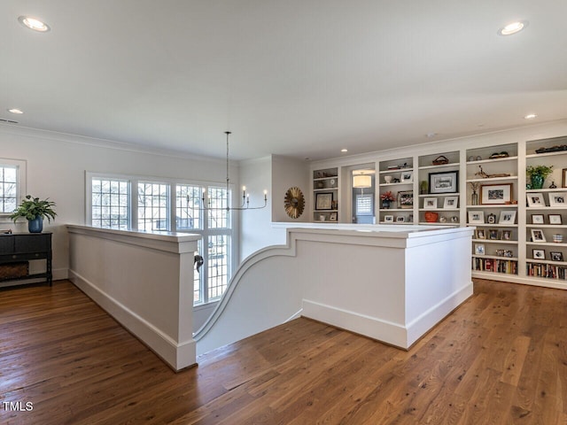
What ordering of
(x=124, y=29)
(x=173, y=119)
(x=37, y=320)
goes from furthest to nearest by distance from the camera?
1. (x=173, y=119)
2. (x=37, y=320)
3. (x=124, y=29)

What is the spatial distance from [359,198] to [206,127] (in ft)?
13.4

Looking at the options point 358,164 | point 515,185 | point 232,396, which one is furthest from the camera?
point 358,164

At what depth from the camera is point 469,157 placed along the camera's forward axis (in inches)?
217

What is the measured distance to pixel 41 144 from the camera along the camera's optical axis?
4883 millimetres

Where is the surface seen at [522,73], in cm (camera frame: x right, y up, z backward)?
(229, 133, -288)

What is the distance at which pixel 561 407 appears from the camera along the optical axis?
1.73m

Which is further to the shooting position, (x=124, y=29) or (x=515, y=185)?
(x=515, y=185)

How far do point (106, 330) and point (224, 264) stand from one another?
4.60 m

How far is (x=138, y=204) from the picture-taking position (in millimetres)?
6047

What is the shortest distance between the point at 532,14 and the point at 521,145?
3.50 metres

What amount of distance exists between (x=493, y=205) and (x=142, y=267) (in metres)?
5.43

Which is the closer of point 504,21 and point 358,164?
point 504,21

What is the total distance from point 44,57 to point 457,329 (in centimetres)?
445

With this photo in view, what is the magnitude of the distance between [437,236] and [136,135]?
4.78 meters

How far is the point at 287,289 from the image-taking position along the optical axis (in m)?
3.44

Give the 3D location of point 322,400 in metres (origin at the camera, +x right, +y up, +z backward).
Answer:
(0.23, -1.12, -1.78)

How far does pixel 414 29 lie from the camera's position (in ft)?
7.15

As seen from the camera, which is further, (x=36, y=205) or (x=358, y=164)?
(x=358, y=164)

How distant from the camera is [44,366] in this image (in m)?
2.16

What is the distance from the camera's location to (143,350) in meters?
2.39

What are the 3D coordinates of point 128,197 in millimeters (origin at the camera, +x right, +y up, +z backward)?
(-3090, 308, -5965)

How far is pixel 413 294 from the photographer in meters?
2.59
